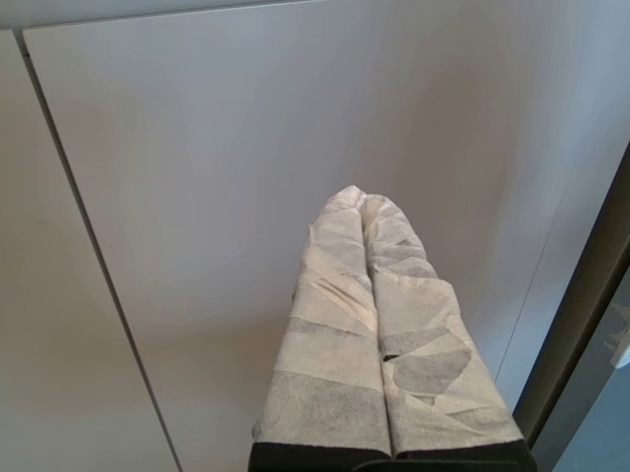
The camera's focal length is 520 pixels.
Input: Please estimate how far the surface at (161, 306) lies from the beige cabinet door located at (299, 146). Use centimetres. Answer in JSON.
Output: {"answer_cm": 17.6}
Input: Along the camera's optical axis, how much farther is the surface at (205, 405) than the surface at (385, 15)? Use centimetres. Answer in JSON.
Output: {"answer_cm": 18.7}
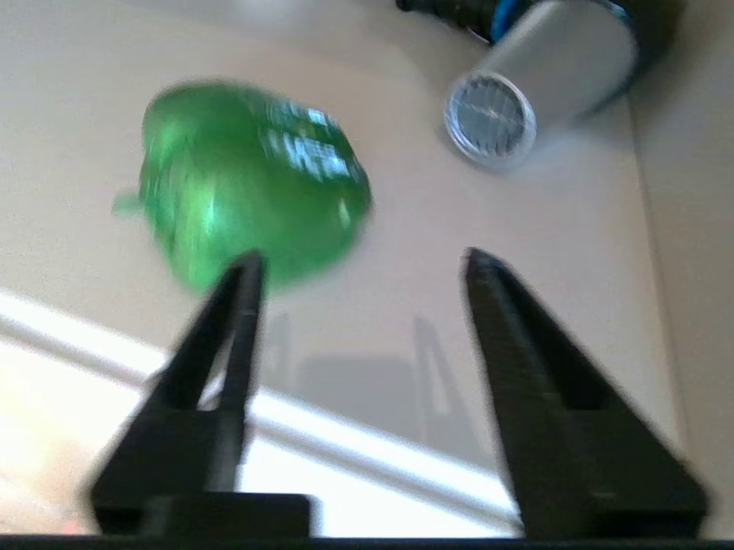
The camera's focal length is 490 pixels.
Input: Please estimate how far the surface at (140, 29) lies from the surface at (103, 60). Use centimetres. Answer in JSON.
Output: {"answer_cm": 3.8}
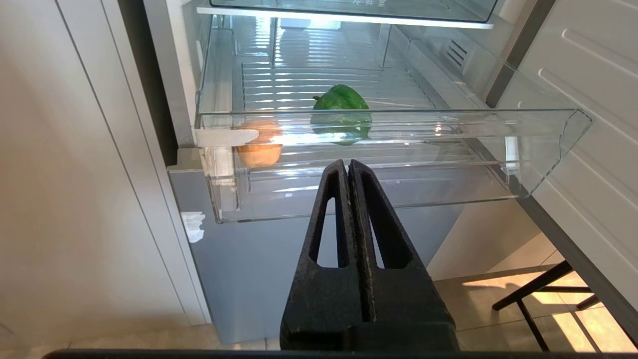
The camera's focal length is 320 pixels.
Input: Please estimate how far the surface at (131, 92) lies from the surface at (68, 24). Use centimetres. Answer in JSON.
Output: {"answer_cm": 11.9}
